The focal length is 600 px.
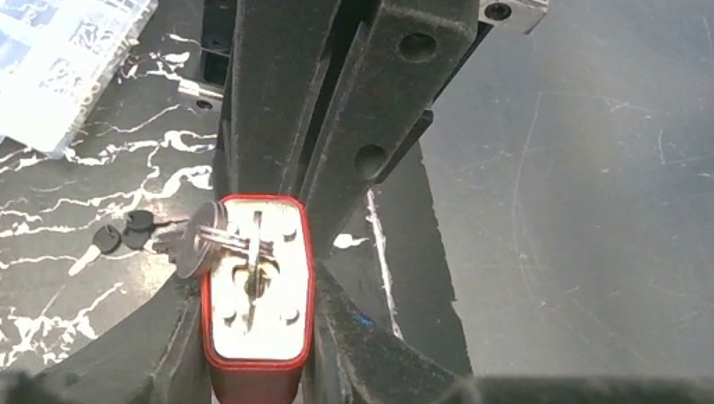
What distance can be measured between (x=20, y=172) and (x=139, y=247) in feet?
0.457

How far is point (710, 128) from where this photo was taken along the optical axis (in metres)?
0.603

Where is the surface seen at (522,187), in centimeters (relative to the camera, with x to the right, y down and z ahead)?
(14.5, -1.3, 56.4)

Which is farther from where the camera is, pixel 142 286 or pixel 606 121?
pixel 606 121

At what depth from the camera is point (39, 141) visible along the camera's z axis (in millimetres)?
502

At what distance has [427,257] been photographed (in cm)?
53.4

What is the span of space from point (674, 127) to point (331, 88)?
0.544 metres

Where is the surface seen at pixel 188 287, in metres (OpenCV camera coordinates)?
(-0.032, 0.016, 0.112)

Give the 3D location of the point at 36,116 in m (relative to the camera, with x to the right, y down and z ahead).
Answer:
(-0.289, -0.078, 0.507)

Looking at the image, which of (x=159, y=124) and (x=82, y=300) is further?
(x=159, y=124)

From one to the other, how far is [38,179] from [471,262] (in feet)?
1.297

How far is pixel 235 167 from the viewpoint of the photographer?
153 millimetres

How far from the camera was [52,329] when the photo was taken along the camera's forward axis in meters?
0.478

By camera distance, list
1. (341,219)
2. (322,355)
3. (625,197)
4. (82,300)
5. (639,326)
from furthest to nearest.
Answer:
(625,197)
(639,326)
(82,300)
(341,219)
(322,355)

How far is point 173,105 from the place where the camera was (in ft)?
1.821

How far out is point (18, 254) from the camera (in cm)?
49.4

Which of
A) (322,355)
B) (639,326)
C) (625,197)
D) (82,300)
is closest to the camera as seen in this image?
(322,355)

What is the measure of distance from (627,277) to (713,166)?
0.140 m

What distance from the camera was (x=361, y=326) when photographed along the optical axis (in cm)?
9.8

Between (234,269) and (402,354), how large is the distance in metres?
0.034

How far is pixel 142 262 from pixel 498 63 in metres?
0.384

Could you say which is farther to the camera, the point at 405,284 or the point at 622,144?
the point at 622,144

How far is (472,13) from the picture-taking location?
0.129 meters
